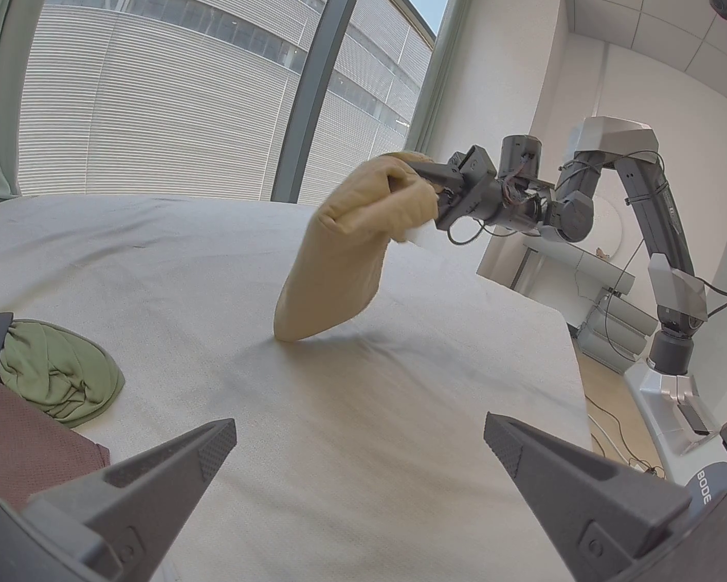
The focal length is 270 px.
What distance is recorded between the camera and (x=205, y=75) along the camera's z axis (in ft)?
2.76

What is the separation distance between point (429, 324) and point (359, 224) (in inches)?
14.22

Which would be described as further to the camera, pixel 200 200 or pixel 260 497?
pixel 200 200

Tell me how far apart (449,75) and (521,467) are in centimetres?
249.1

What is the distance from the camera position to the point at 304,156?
1369mm

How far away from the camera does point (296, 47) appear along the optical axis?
108.9 cm

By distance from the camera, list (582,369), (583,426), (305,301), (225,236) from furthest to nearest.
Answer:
(582,369), (225,236), (583,426), (305,301)

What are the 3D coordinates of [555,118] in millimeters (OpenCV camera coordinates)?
(1826, -1615, 1902)

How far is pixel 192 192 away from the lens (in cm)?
106.8

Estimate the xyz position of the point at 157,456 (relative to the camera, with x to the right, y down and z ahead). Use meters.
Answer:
(-0.055, 0.045, 0.052)

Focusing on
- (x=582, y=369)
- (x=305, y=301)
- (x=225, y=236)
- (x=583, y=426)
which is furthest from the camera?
(x=582, y=369)

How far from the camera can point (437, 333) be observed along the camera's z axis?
504mm

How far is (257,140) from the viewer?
3.994 feet

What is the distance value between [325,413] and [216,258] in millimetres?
408

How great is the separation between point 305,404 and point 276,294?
0.24 m

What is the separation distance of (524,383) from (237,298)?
520mm

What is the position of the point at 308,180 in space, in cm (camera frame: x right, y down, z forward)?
(-33.4, -67.0, 152.6)

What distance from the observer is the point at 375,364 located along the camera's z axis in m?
0.37

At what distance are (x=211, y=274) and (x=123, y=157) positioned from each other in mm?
896

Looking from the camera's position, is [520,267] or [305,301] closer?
[305,301]

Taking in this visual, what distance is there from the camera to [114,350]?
0.724ft

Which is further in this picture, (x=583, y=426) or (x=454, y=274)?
(x=454, y=274)

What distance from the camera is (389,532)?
0.546 ft
